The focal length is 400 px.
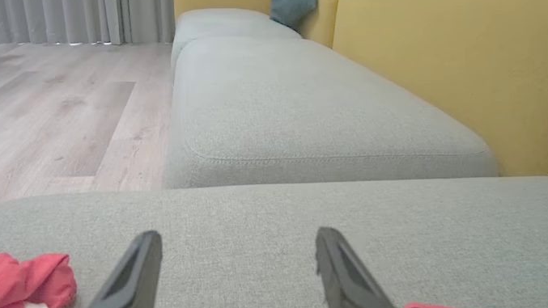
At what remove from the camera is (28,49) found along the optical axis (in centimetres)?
313.2

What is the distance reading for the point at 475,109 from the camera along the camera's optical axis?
836mm

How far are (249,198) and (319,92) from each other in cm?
45.9

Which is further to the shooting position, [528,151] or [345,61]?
[345,61]

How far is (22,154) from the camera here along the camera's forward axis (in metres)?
1.338

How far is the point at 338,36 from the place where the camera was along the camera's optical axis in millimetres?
1607

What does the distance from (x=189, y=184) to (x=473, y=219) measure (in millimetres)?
397

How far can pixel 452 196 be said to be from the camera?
449 mm

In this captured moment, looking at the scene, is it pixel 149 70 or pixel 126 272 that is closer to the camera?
pixel 126 272

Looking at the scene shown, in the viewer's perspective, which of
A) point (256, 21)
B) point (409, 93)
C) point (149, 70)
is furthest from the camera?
point (149, 70)

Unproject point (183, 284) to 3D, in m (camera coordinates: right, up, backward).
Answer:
(-0.067, -0.098, -0.283)

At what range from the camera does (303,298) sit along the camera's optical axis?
0.905ft

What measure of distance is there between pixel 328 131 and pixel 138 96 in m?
1.622

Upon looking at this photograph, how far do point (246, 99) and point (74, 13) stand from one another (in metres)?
3.252

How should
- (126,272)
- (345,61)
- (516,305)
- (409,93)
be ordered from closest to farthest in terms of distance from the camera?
(126,272) → (516,305) → (409,93) → (345,61)

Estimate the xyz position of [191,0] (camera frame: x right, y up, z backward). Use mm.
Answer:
(-556, 1023, -2754)

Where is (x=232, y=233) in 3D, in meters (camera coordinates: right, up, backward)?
(-0.037, -0.072, -0.350)

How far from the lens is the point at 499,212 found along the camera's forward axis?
0.413 metres

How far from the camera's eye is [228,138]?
0.650 metres

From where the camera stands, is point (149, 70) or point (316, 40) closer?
point (316, 40)

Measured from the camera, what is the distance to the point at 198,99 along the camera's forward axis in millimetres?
827

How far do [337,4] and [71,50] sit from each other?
240.9 cm

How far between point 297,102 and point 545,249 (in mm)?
497
